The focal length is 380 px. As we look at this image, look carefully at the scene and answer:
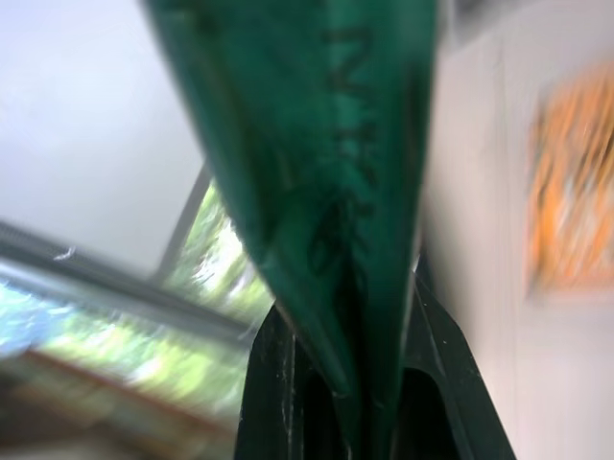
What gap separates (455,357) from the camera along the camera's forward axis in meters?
0.065

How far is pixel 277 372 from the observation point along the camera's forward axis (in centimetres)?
6.2

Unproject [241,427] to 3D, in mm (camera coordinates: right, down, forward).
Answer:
(-10, 30, 57)

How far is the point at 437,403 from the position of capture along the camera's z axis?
0.199ft

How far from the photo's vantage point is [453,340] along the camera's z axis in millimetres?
67

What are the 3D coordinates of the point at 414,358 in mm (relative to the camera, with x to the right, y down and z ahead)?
(19, 22, 65)

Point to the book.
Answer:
[317,163]

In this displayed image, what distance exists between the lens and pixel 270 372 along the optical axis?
62mm

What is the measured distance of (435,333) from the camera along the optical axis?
0.068 metres

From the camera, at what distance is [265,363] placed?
0.208 ft

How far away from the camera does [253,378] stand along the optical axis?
2.45 inches
